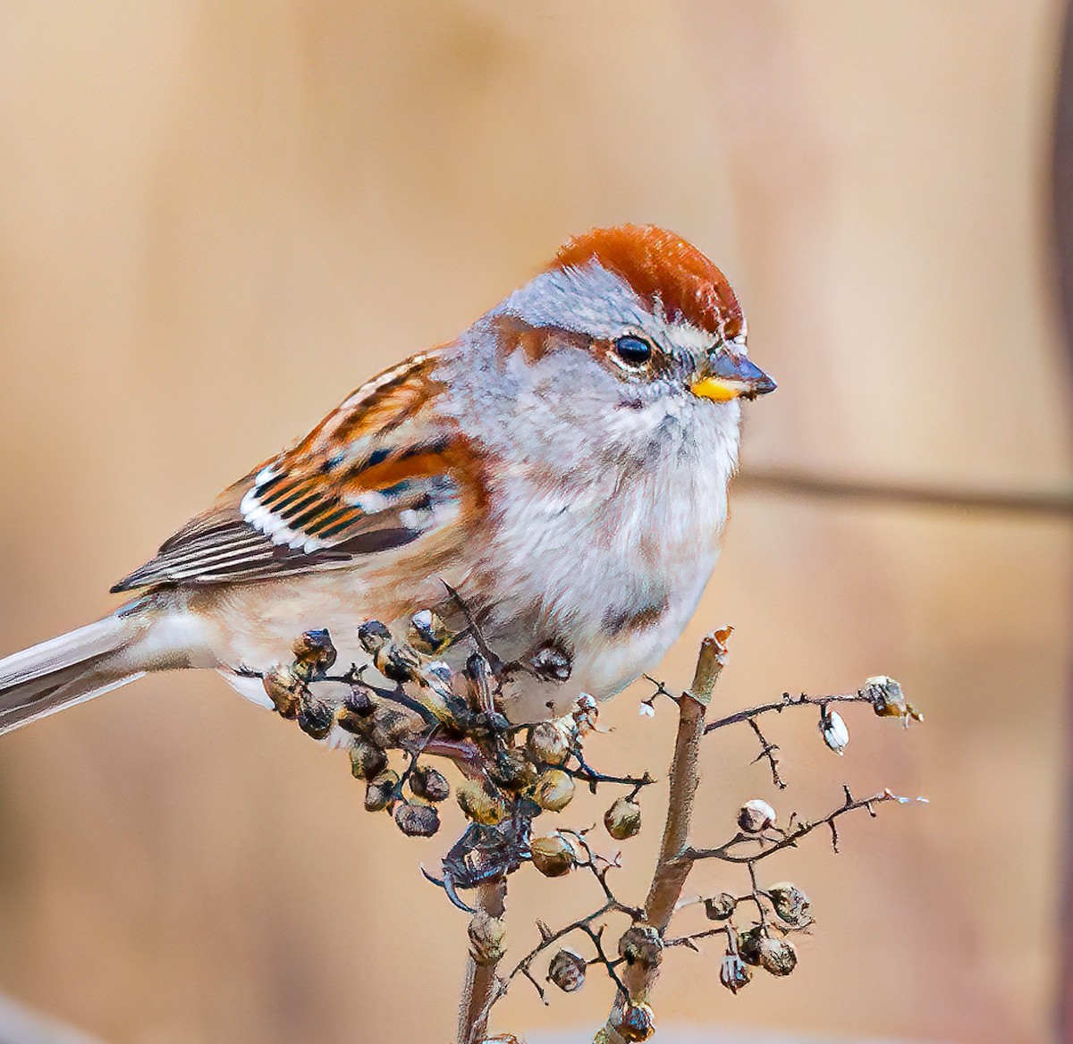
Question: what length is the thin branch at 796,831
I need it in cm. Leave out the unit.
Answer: 3.2

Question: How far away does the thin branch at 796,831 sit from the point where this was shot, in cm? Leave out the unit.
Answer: 24.4

